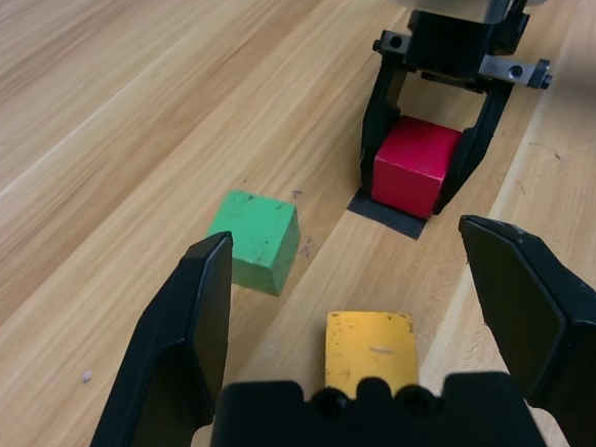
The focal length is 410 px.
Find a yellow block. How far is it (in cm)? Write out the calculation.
Position in the image: (370, 351)
Edge pixels: (324, 354), (416, 354)
Apparent size = 416 − 324 = 92 px
Real size ≈ 4.1 cm
Depth = focal length × real size / apparent size = 410 × 4.1 / 92 = 18.3 cm
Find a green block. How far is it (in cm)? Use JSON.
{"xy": [255, 242], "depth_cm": 21.1}
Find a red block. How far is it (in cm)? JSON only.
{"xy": [412, 166], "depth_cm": 23.3}
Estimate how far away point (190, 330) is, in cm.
7.8
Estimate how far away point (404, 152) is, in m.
0.24
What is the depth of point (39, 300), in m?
0.23
